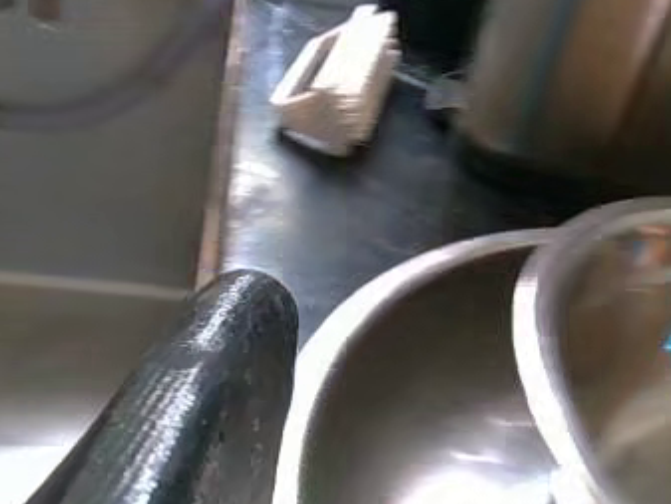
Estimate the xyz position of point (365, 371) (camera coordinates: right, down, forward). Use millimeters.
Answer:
(6, 24, 156)

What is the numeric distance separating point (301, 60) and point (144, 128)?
0.188 m

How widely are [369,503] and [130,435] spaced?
0.092m

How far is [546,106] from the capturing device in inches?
10.65

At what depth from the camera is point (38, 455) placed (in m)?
0.453

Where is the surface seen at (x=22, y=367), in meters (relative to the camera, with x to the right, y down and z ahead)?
(-0.188, 0.071, 0.497)

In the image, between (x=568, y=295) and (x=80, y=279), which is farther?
(x=80, y=279)

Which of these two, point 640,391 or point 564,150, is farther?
point 564,150

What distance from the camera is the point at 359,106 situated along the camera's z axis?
273 mm

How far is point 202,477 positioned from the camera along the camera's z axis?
64 mm

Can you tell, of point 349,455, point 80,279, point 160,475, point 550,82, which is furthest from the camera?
point 80,279

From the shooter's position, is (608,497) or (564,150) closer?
(608,497)

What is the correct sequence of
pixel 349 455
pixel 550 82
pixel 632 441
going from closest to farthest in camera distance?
1. pixel 349 455
2. pixel 632 441
3. pixel 550 82

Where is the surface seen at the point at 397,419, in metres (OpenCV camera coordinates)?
(0.013, 0.034, 0.160)

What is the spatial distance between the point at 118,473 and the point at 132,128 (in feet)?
1.443

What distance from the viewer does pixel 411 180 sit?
27.6 centimetres

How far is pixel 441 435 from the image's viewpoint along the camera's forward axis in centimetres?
16.6

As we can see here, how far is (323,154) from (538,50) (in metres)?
0.081

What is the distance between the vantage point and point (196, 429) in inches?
2.62

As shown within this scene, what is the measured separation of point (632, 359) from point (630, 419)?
0.014 m

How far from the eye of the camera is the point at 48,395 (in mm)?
485

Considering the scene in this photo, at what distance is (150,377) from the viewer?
72 millimetres

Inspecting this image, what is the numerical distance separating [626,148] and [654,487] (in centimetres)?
13.9
